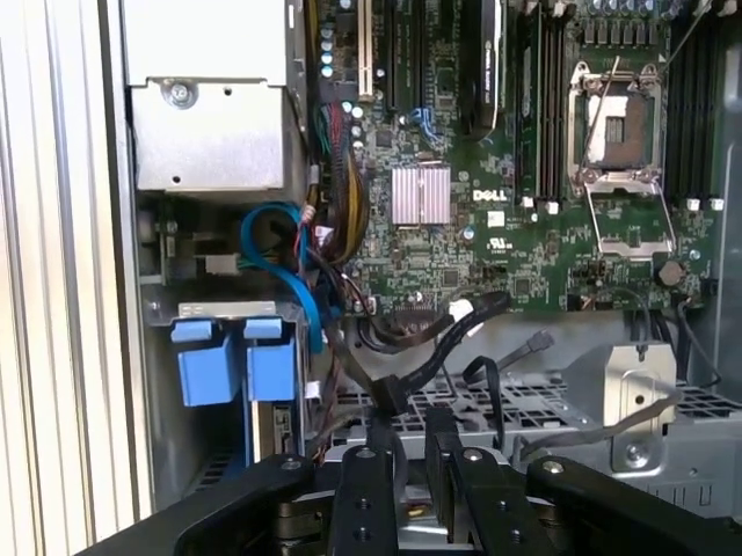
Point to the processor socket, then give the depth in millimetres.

(620, 129), 352 mm

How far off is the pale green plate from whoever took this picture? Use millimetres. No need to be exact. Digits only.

can't see any pale green plate

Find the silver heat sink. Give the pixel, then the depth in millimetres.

(420, 192), 337 mm

